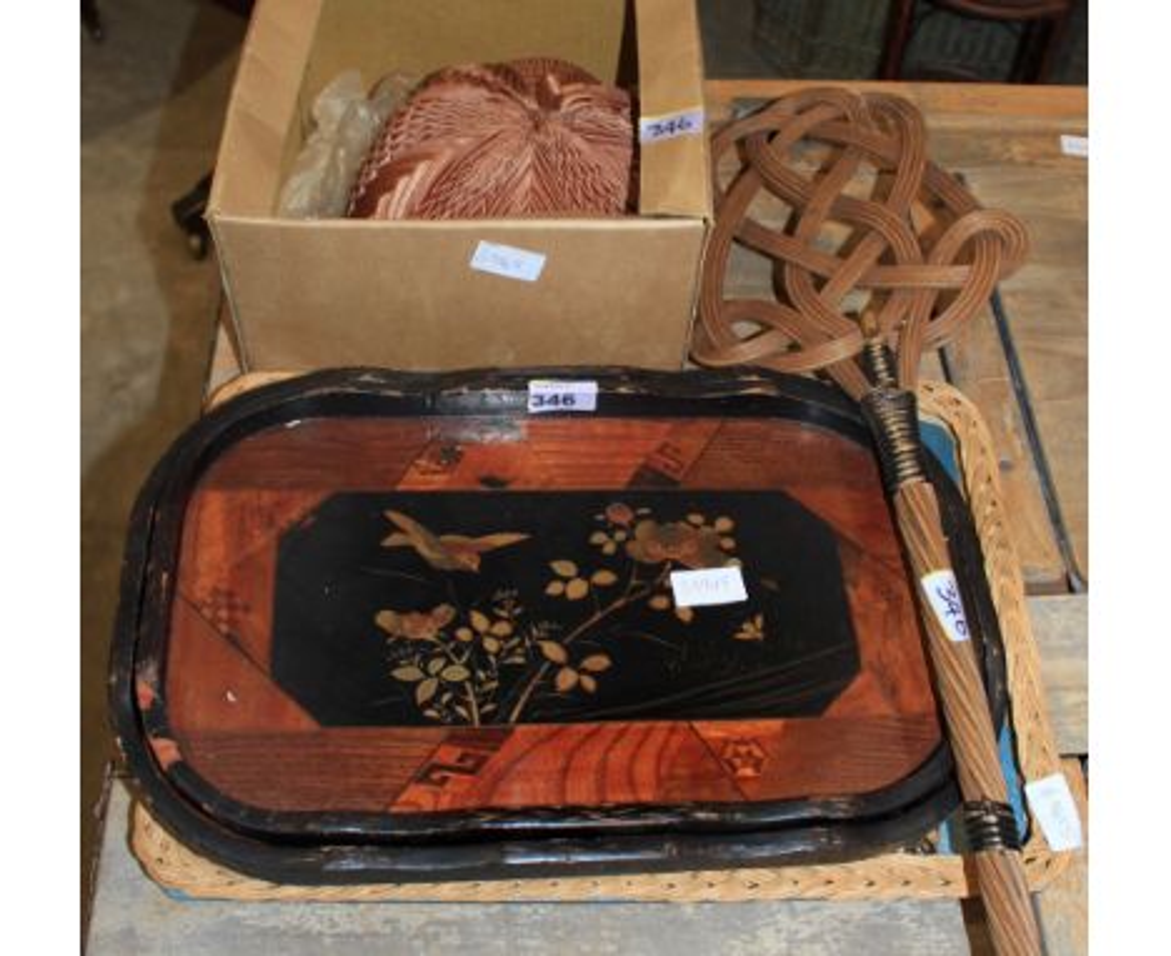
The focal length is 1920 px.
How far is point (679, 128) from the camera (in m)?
1.086
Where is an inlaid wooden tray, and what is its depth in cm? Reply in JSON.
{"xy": [526, 634], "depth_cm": 102.2}
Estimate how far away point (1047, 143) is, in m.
1.344
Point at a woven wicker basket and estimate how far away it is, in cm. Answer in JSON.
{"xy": [716, 884], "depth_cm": 96.1}
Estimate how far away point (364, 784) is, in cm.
96.7
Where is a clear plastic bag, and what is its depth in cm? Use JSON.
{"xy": [339, 143], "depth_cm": 118.6}
